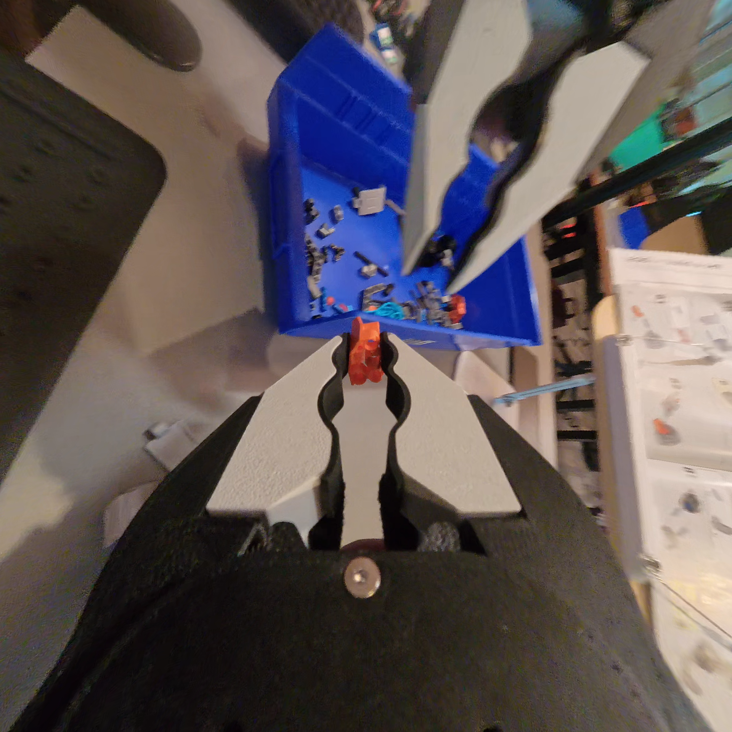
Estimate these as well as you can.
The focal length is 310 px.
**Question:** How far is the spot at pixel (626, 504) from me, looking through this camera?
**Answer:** 0.254 m

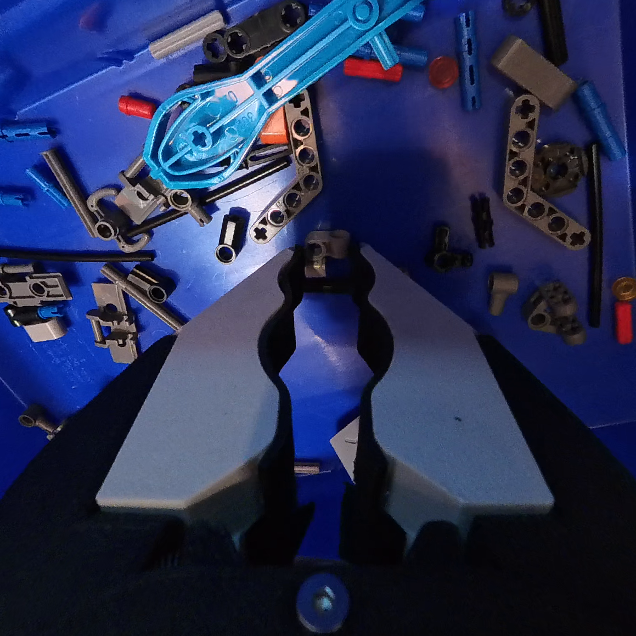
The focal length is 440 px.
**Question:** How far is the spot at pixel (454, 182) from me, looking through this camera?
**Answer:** 0.135 m

